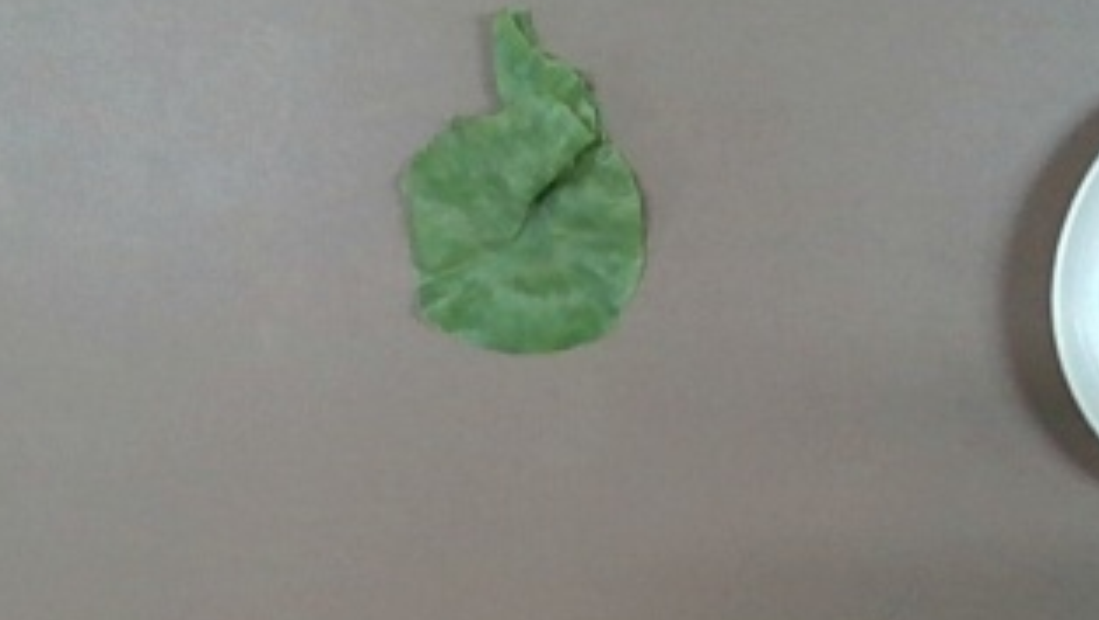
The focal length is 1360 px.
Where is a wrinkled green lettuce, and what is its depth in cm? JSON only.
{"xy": [523, 204], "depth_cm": 58.3}
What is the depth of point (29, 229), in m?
0.599
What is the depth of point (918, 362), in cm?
60.0
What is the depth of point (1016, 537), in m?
0.611
